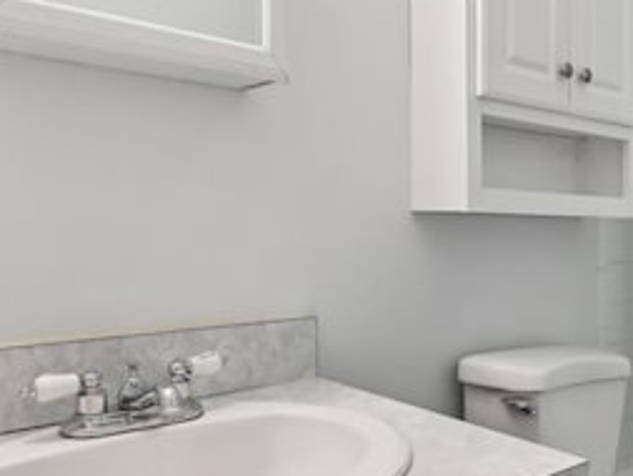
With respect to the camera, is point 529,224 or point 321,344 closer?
point 321,344

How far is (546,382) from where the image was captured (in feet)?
4.11

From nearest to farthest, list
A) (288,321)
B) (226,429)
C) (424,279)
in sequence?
(226,429)
(288,321)
(424,279)

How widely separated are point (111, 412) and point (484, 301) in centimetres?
80

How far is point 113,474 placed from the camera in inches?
33.8

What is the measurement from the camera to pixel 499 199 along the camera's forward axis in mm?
1290

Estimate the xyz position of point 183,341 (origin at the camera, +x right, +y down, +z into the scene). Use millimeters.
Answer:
(-180, 150, 1047)

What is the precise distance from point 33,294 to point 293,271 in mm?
389

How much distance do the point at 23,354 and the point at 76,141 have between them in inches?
11.3

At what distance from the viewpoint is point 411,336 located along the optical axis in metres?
1.34

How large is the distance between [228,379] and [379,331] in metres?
0.33

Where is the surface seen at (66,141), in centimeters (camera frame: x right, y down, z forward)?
(-32, -13, 101)

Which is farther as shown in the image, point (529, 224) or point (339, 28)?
point (529, 224)

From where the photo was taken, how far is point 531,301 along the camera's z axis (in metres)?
1.55

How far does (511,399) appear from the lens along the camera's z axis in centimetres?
129

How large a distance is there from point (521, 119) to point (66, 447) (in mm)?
963

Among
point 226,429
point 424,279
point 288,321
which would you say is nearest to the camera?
point 226,429

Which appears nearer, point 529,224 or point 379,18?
point 379,18

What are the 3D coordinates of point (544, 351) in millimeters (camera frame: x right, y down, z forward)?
(483, 241, 1410)

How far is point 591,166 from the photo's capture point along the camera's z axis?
1594 mm

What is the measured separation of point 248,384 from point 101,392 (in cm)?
25

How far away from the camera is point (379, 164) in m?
1.30

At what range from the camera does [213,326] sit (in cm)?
108
